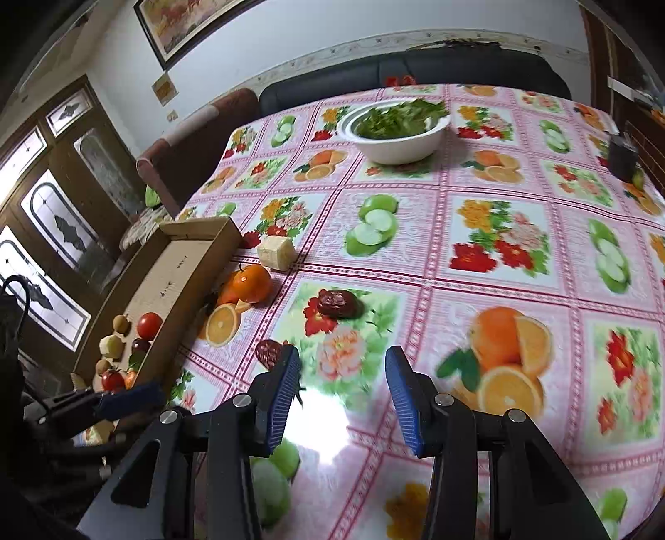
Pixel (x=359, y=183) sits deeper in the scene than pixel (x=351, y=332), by 4.3 in.
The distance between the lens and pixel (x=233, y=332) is 8.7 in.
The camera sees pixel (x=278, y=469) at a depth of 5.4 in.
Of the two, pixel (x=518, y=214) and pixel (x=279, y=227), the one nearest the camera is pixel (x=518, y=214).
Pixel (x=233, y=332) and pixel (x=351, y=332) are 4.5 in apart.
